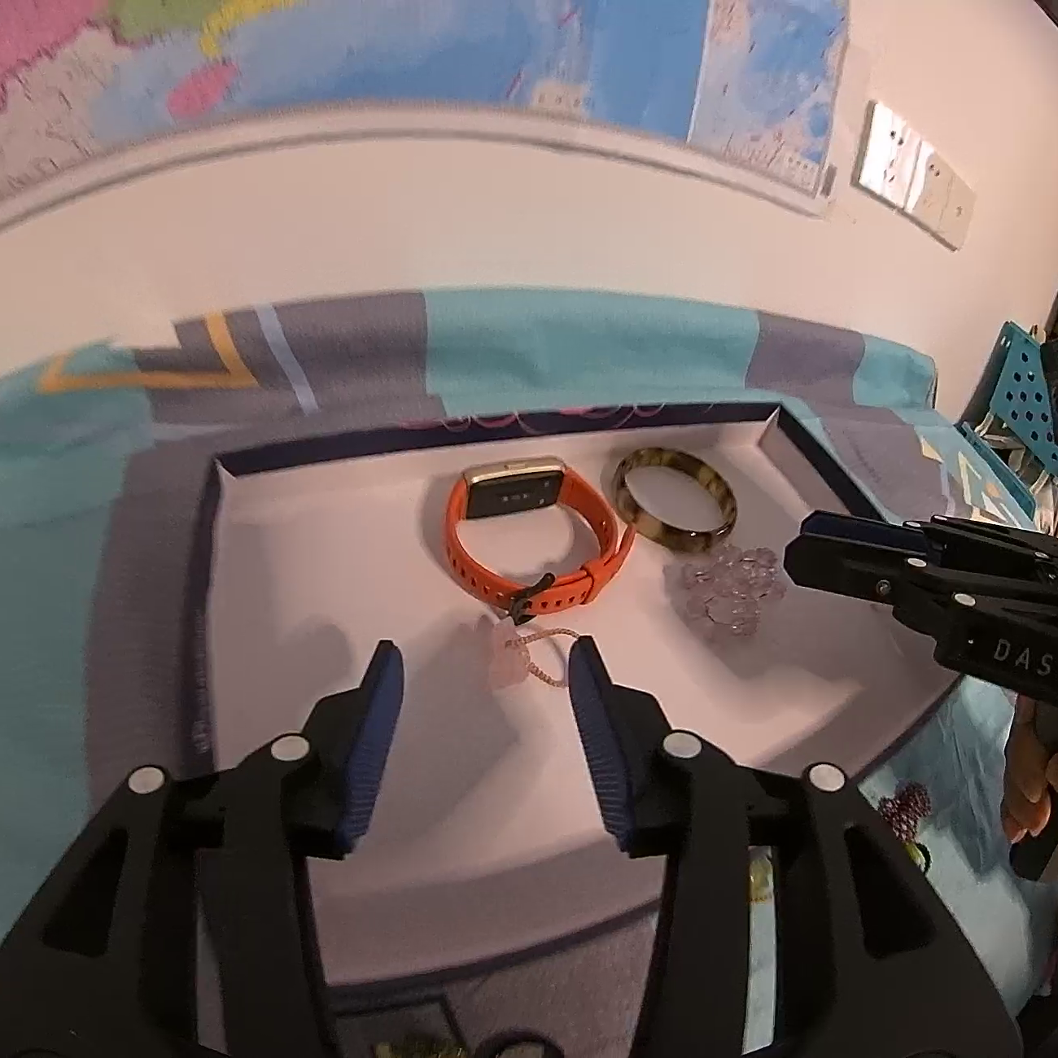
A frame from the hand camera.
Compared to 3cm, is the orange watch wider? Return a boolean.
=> true
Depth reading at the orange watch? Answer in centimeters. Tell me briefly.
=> That's 19.6cm.
